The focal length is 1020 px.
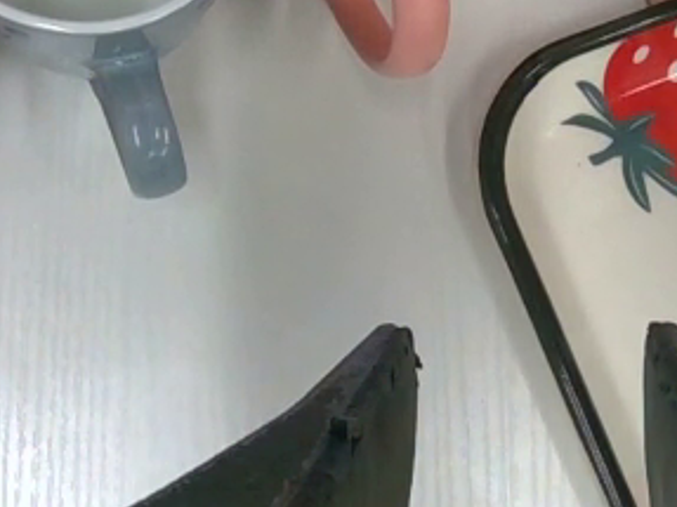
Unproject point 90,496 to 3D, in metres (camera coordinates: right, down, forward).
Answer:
(-0.065, 0.065, 0.296)

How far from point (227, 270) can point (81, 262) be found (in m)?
0.039

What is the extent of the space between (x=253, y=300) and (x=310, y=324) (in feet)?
0.058

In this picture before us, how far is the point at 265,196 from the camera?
0.309 m

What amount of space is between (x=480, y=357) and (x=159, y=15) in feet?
0.486

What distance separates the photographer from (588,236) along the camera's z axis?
321 mm

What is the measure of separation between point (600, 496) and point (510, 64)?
14.1 centimetres

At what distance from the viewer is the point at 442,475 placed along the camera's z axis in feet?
1.017

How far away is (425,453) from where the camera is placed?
1.016ft

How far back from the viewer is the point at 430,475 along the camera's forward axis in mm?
309

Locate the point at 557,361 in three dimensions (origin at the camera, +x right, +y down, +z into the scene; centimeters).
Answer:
(6.6, 3.3, 30.2)

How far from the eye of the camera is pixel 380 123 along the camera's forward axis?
31.6cm

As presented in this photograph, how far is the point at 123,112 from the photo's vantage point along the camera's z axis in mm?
238

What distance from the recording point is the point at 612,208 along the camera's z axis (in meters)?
0.323

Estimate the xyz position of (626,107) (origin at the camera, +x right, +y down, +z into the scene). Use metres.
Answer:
(0.095, -0.049, 0.326)

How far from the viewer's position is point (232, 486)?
0.092 meters
